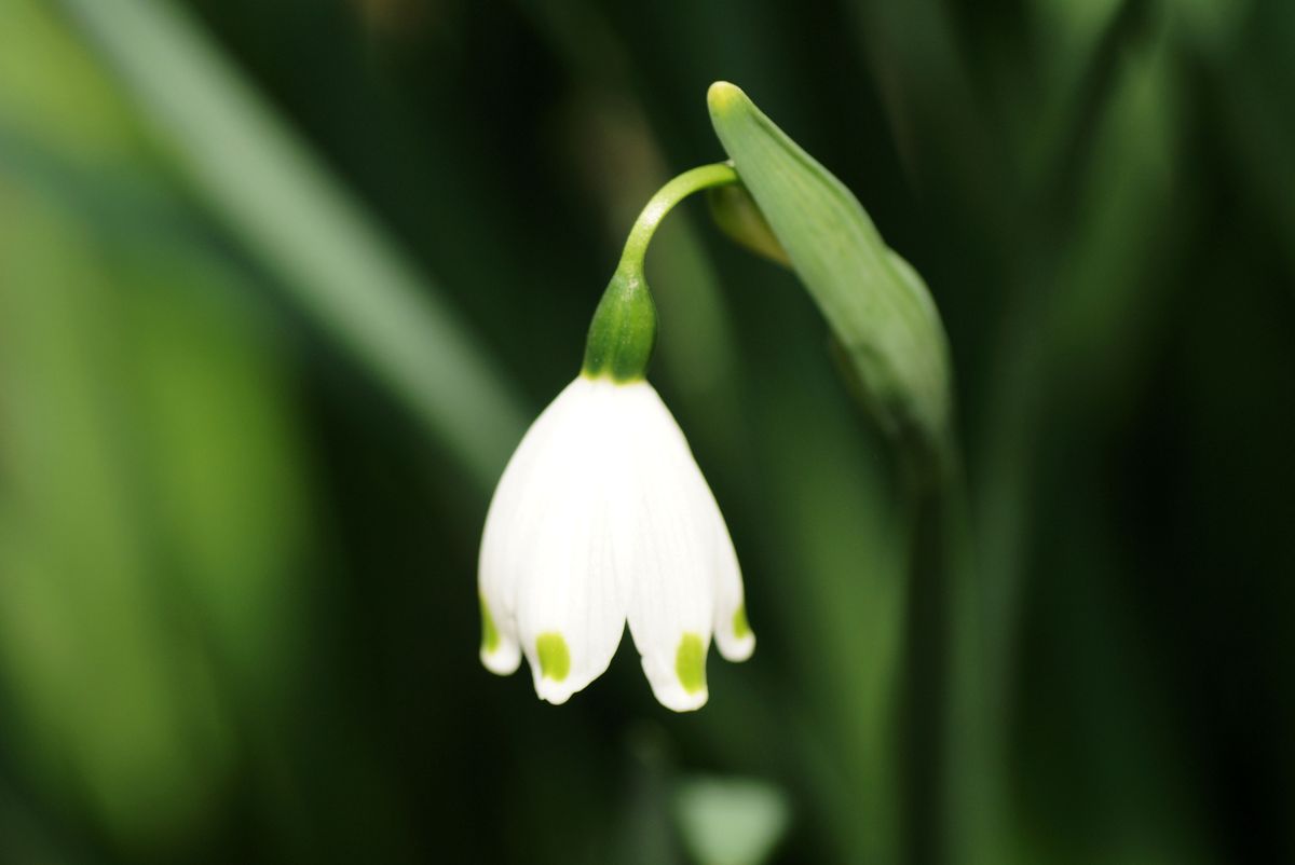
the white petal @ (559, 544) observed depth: 4in
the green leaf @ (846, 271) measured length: 1in
